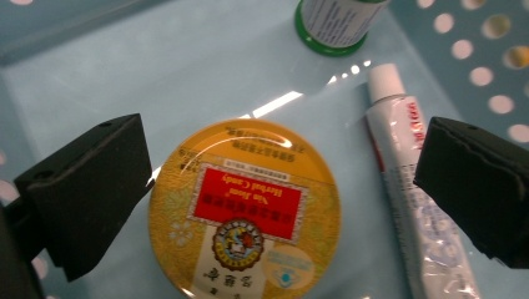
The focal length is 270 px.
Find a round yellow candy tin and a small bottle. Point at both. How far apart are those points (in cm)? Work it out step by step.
Round yellow candy tin: pixel (245, 208), depth ≈ 9.6 cm
Small bottle: pixel (333, 21), depth ≈ 11.7 cm
Difference in the image plane ≈ 8.5 cm
Depth difference = 11.7 - 9.6 = 2.1 cm
Total distance = √(difference in the image plane² + depth difference²) = √(8.5² + 2.1²) = 8.8 cm
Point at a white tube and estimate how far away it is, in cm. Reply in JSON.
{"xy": [438, 267], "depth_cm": 10.5}
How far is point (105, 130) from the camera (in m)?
0.07
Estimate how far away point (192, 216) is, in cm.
9.4
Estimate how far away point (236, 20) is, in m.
0.14
